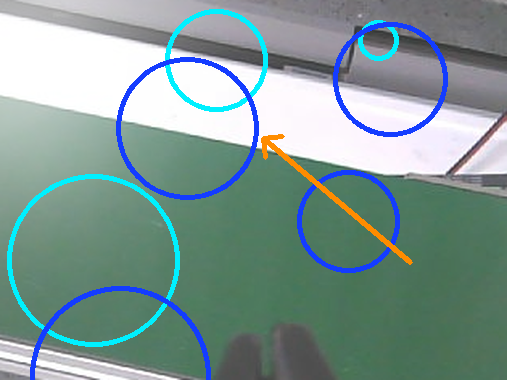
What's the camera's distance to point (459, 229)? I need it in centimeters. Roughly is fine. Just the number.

39

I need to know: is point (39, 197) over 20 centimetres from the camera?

Yep.

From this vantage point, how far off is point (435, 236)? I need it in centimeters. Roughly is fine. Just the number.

38

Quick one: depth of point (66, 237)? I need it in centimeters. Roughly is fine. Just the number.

36

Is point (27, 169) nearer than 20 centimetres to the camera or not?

Nope.

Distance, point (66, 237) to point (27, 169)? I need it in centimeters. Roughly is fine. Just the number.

5

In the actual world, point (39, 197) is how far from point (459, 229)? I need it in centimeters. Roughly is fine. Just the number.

20

